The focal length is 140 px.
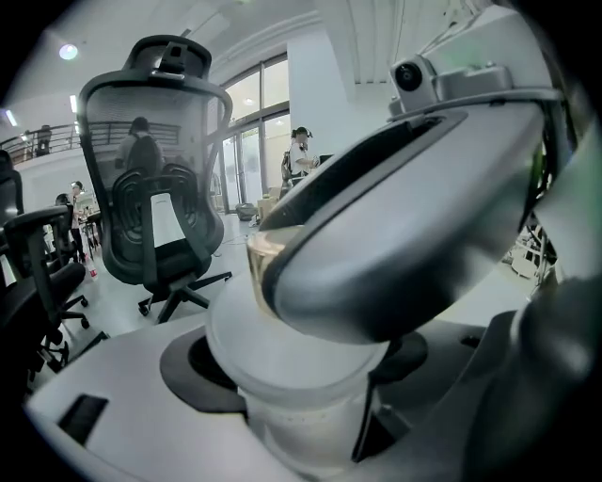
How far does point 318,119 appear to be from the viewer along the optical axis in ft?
7.175

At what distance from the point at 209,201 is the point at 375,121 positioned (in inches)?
112.45

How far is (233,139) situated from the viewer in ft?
10.577

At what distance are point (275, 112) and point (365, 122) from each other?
204.2 cm

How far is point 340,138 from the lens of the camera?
2.193m

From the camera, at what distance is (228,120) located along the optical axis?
1.317 ft

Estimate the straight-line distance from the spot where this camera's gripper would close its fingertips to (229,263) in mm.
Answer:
1435

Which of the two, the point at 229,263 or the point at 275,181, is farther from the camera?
the point at 275,181

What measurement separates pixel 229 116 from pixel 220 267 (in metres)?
1.218

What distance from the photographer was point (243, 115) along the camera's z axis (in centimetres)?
286.0

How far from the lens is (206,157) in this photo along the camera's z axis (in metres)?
0.428

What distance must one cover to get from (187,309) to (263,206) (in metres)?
2.119

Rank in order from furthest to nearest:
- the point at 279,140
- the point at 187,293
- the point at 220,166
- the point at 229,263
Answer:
the point at 220,166, the point at 279,140, the point at 229,263, the point at 187,293

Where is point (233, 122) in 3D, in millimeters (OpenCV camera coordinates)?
(-1863, -3228, 3032)

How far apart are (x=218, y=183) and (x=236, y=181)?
661 millimetres

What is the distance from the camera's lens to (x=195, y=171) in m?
0.424

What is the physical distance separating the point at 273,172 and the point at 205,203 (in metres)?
3.102

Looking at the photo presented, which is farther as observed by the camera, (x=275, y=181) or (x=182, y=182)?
(x=275, y=181)

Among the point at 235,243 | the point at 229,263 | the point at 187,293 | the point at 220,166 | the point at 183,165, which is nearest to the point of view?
the point at 183,165

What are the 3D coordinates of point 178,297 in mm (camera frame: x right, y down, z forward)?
(-636, 297, 567)

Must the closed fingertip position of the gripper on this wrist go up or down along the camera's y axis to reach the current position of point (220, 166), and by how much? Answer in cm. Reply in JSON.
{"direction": "up", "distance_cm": 225.1}

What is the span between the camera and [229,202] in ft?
12.928

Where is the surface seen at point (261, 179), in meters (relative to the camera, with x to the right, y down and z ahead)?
(-0.994, -1.527, 3.352)

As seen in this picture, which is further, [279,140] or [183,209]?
[279,140]

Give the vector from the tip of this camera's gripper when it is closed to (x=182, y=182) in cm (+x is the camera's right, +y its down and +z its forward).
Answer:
(-43.7, -26.0, 29.0)

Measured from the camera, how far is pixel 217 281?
0.907 metres
